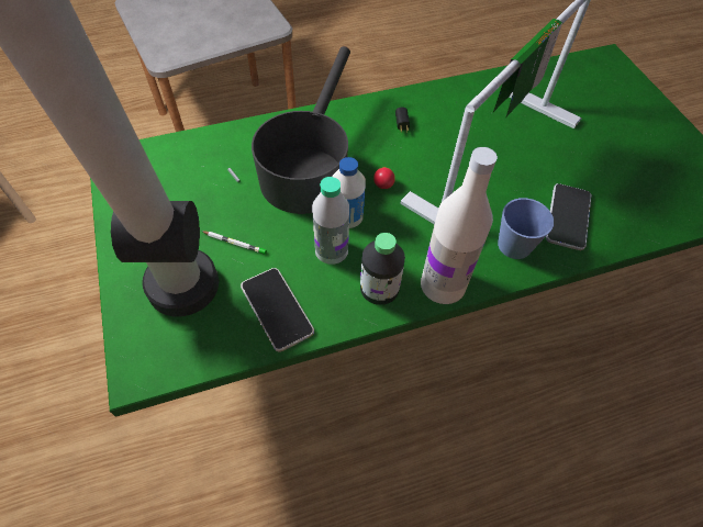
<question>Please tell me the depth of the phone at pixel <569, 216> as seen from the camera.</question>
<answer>38.2 inches</answer>
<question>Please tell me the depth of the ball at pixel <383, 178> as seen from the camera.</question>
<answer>38.5 inches</answer>
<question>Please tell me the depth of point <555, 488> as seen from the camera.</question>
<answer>52.3 inches</answer>
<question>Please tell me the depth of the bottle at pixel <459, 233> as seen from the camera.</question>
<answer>28.3 inches</answer>
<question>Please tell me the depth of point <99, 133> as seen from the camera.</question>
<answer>20.9 inches</answer>
